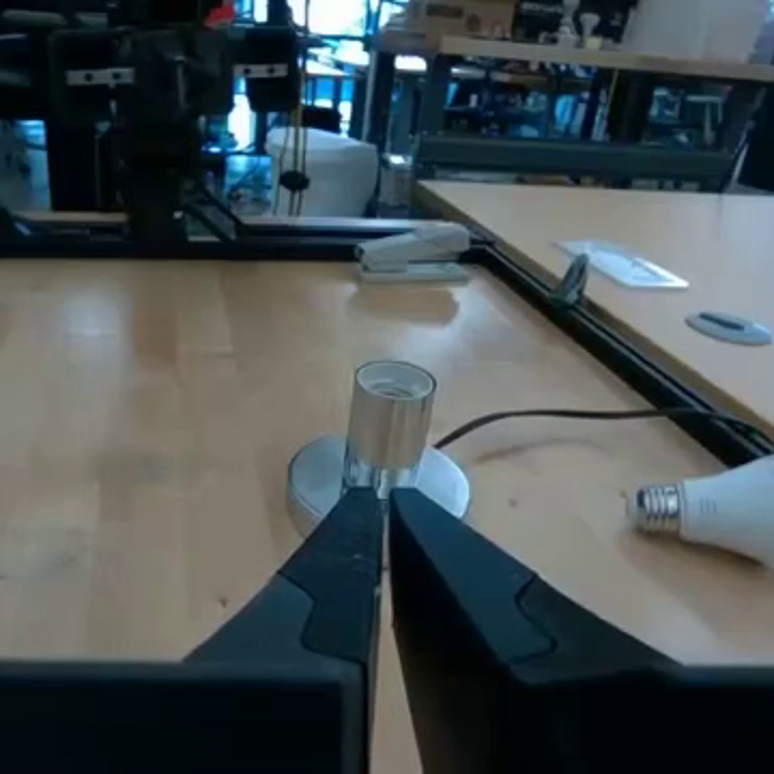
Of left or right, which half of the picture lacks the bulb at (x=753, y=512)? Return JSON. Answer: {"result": "left"}
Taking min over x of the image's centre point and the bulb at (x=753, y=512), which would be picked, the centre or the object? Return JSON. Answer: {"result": "the centre"}
